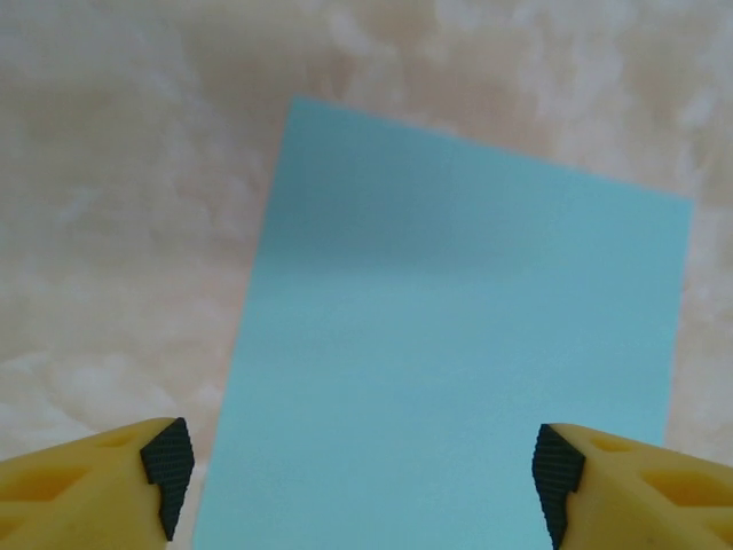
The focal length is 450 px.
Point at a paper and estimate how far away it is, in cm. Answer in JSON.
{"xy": [454, 295], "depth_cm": 19.7}
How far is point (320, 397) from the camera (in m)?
0.186
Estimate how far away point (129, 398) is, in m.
0.176
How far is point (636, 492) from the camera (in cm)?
6.3
